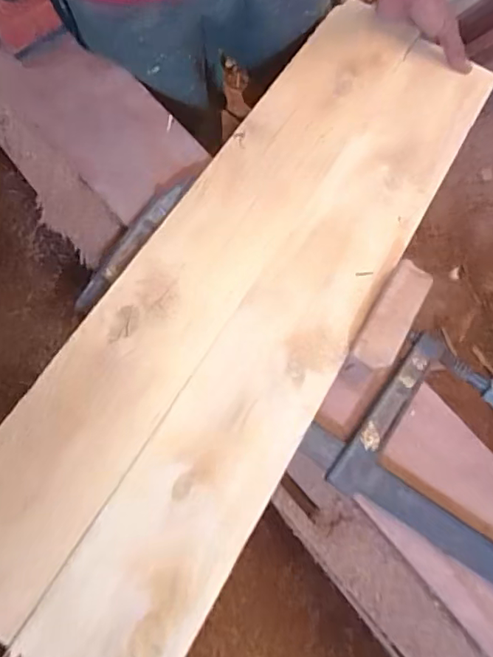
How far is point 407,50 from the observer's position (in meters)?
0.605

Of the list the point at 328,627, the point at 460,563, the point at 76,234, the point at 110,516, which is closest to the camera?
the point at 110,516

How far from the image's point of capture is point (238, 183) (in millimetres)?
534

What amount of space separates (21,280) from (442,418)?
0.588 m

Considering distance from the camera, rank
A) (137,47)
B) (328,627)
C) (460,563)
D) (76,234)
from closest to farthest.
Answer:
(460,563), (137,47), (76,234), (328,627)

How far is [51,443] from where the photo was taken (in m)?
0.451

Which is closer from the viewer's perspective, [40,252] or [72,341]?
[72,341]

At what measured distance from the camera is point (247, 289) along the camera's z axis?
505 millimetres

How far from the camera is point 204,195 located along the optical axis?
20.71 inches

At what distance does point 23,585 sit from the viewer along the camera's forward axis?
0.422 meters

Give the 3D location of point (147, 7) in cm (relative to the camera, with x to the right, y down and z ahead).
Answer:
(-10.6, -34.6, 52.1)

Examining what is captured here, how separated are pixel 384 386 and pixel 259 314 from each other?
0.446 feet

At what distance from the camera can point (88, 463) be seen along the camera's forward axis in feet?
1.476

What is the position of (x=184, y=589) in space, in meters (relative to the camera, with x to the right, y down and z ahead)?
(-0.047, 0.192, 0.432)

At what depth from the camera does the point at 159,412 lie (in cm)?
46.6

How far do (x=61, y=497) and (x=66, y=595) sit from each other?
67mm

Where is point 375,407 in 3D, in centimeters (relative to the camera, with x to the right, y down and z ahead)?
(12.0, 6.9, 50.4)

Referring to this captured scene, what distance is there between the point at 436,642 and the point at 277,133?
20.51 inches

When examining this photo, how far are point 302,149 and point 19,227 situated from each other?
477 millimetres

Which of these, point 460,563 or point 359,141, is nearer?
point 460,563

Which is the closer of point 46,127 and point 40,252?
point 46,127

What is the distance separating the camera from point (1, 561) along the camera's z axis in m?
0.423

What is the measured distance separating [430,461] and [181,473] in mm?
234
